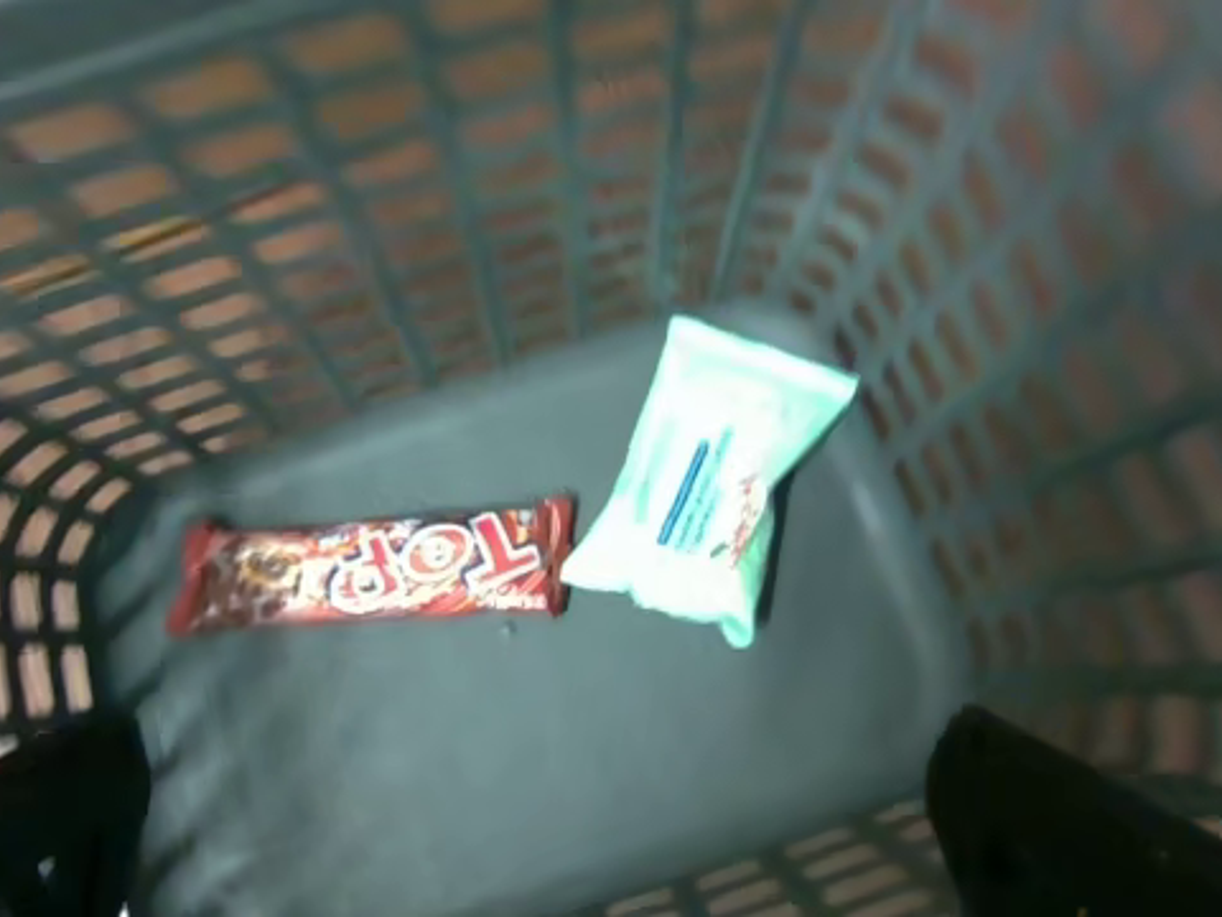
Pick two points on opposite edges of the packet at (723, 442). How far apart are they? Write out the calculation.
Actual span ≈ 13.0 cm
Edges: (657, 609), (764, 342)
Span in the image = √((764 - 657)² + (609 - 342)²) = 288 px
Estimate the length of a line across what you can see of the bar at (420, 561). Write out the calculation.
Actual span ≈ 17.3 cm
Edges: (181, 575), (568, 554)
Span in the image = √((568 - 181)² + (575 - 554)²) = 388 px
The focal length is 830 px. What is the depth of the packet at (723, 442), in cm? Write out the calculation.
Distance from the camera = focal length × actual span / span in the image = 830 × 13.0 / 288 = 37.5 cm
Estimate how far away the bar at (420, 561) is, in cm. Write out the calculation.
Distance from the camera = focal length × actual span / span in the image = 830 × 17.3 / 388 = 37.0 cm
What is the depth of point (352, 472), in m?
0.388
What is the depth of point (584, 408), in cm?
38.6
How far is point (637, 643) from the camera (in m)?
0.358
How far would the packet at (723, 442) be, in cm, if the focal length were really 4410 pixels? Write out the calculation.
Distance from the camera = focal length × actual span / span in the image = 4410 × 13.0 / 288 = 199.1 cm
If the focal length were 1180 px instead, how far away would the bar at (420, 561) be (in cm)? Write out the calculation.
Distance from the camera = focal length × actual span / span in the image = 1180 × 17.3 / 388 = 52.6 cm
